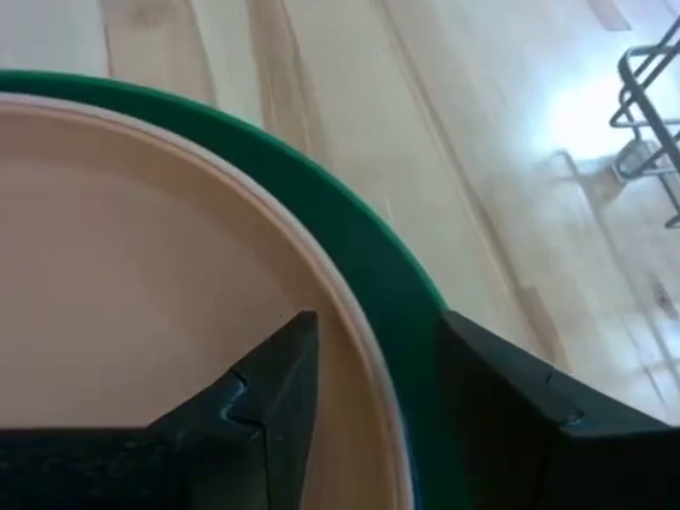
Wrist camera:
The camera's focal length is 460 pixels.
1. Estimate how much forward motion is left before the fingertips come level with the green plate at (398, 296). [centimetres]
2.9cm
